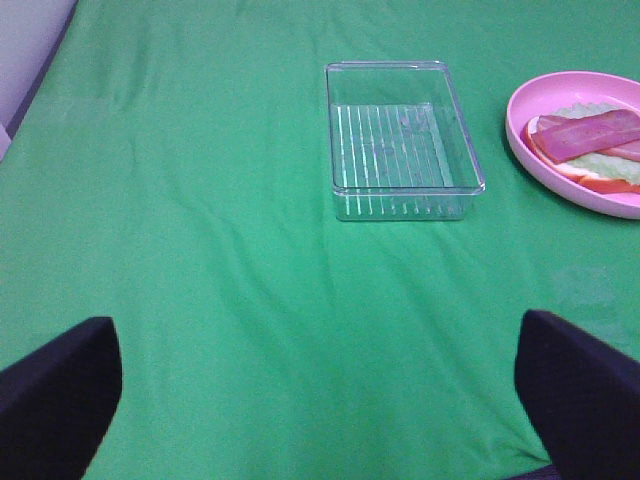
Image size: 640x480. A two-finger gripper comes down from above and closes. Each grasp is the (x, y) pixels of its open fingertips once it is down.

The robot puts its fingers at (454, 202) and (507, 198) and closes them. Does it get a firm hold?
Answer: No

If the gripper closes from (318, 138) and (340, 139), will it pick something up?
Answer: Yes

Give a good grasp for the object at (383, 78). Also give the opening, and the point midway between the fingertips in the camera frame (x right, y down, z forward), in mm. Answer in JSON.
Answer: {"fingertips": [[427, 130], [474, 128]], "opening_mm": 50, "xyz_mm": [141, -94, 524]}

